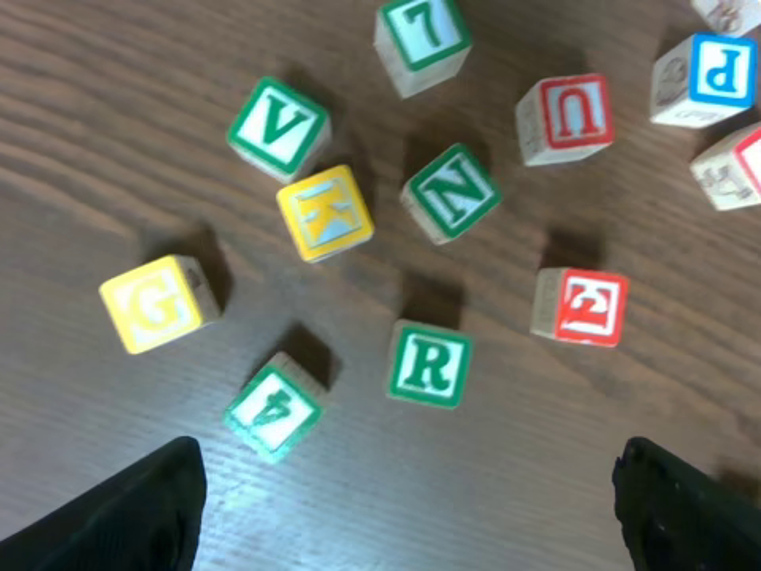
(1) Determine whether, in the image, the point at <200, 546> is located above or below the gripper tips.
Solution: Below.
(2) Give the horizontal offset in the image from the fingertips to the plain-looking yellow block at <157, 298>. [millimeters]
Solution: Left 95 mm.
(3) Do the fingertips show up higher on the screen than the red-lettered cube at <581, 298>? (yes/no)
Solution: No.
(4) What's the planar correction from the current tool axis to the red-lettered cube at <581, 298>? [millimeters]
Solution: Right 74 mm and down 27 mm.
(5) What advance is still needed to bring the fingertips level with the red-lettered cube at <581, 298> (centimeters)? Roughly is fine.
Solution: ~12 cm.
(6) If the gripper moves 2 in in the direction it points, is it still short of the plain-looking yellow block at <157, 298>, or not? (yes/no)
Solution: Yes.
